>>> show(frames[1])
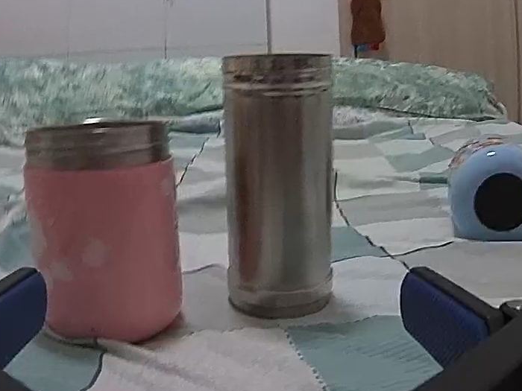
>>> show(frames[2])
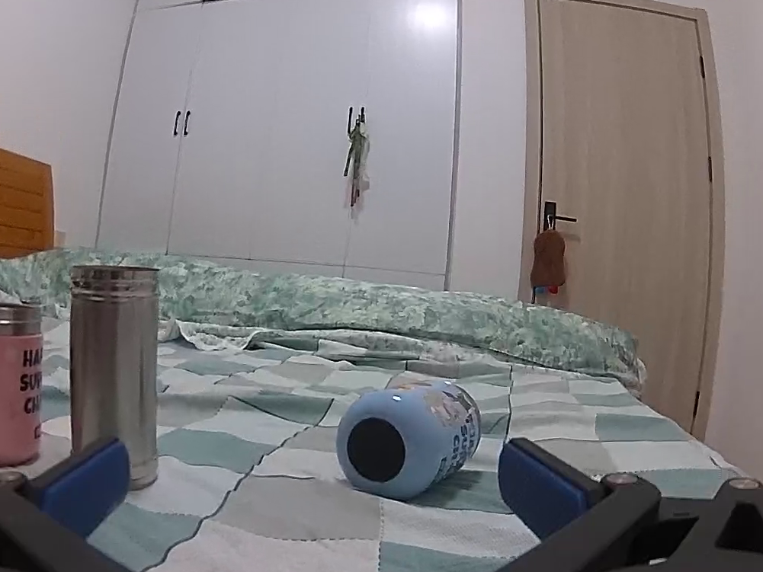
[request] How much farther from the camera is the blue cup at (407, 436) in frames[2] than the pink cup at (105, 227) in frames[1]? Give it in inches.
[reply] 4.3 in
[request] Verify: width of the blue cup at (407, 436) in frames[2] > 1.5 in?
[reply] Yes
